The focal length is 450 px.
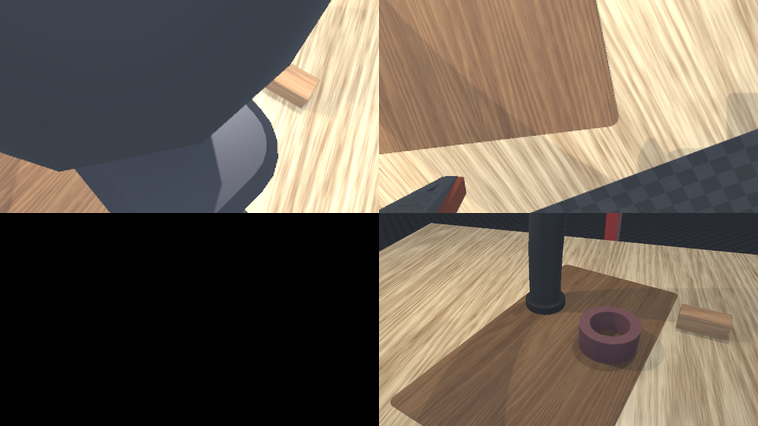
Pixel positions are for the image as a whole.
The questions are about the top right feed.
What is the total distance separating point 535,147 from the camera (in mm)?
526

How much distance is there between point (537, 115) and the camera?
0.50 m

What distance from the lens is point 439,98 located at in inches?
20.10

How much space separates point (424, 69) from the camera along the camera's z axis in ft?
1.63

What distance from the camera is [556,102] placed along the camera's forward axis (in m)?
0.49

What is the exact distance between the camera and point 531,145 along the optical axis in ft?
1.72

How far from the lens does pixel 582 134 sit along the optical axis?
50.9 cm
